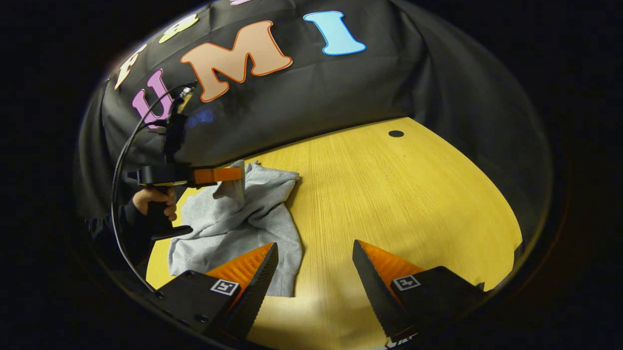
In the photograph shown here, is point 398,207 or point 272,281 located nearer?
point 272,281

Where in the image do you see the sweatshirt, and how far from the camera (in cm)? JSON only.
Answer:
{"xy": [252, 223], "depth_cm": 32.4}

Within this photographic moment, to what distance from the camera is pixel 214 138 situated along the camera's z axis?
23.63 inches

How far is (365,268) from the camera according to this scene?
3.95 inches

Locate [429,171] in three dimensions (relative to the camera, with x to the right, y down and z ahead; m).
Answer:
(0.300, -0.013, 0.327)

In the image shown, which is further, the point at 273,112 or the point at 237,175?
the point at 273,112

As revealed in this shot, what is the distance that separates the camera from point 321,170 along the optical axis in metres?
0.46

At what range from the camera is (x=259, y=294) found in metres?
0.07

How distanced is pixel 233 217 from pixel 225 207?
0.05 meters

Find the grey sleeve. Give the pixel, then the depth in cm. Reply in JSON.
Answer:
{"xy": [235, 186], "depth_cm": 28.6}

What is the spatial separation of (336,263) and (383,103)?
2.137 feet

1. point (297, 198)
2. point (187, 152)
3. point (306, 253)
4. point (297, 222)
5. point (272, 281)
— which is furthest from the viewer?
point (187, 152)

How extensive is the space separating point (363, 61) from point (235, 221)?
713 mm

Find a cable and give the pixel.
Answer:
(120,159)

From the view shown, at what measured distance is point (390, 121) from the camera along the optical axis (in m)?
0.60

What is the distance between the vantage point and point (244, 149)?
2.161ft

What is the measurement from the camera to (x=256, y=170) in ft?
1.72

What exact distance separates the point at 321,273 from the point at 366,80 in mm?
677

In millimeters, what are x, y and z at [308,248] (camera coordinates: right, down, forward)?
(-6, 153, 266)

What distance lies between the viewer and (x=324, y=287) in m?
0.20
